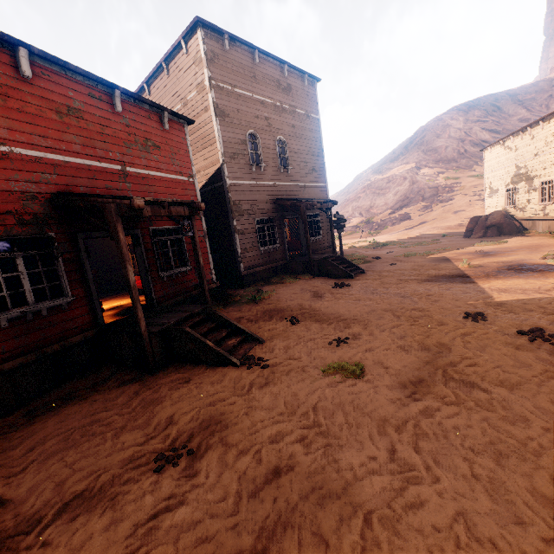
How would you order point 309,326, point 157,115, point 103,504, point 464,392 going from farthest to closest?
point 157,115
point 309,326
point 464,392
point 103,504

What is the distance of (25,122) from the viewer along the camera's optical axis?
18.8 feet

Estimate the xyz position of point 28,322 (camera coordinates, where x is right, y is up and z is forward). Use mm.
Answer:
(-4966, -910, 5547)

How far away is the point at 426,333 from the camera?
5.89 m

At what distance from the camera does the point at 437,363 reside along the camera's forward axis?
4.70 metres

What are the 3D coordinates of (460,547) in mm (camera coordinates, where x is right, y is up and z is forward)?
(1429, -2102, 2152)

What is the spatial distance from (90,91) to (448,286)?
11.8m

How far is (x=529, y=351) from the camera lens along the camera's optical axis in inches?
183

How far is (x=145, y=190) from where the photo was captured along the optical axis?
27.5ft

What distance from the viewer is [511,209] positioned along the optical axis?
71.7 ft

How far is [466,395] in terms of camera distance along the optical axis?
12.6 ft

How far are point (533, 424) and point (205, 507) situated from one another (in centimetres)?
374

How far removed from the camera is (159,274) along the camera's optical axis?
338 inches

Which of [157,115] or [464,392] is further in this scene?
[157,115]

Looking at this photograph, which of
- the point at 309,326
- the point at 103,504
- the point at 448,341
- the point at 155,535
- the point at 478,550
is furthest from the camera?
the point at 309,326

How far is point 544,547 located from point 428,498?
0.77 metres

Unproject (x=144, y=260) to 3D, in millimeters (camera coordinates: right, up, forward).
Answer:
(-3827, 489, 8031)

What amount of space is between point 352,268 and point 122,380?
1064 centimetres

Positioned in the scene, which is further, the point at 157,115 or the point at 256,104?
the point at 256,104

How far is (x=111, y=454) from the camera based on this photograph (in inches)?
148

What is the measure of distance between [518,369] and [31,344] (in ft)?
28.6

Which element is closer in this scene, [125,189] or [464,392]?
[464,392]

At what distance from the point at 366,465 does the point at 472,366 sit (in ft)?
8.78
